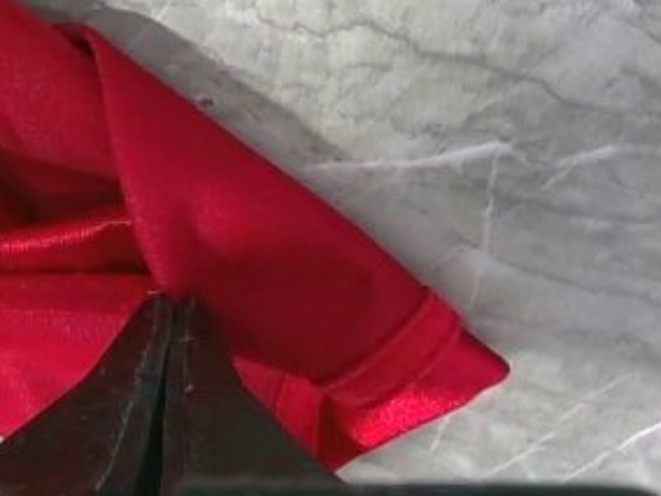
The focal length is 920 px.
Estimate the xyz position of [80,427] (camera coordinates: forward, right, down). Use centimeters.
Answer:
(9.0, -2.5, 1.8)

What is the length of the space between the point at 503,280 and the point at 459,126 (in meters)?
0.029

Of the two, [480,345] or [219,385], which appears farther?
[480,345]

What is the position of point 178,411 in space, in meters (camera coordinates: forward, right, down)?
(0.096, -0.016, 0.017)

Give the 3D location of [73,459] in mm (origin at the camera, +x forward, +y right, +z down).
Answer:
(81, -23, 19)

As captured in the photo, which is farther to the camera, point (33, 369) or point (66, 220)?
point (33, 369)

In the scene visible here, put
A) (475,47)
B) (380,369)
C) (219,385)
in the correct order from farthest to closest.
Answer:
1. (380,369)
2. (475,47)
3. (219,385)

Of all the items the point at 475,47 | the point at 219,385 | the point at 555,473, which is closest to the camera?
the point at 219,385

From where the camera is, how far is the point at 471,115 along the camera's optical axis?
13.6 centimetres

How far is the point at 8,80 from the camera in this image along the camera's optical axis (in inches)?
5.29

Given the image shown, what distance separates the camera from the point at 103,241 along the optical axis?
0.474 ft

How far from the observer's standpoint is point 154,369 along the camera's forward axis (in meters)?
0.110

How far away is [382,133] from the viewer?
0.140 metres

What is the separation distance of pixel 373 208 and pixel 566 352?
41 millimetres

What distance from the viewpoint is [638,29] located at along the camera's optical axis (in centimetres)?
12.3

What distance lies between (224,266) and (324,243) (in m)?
0.016

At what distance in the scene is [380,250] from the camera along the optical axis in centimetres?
15.0

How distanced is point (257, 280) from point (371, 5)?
4.5 centimetres

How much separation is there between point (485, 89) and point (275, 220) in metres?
0.036

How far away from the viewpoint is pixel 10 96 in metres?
0.136

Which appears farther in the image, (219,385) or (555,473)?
(555,473)

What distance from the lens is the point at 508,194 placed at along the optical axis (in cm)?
14.2

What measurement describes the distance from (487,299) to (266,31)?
5.7 cm
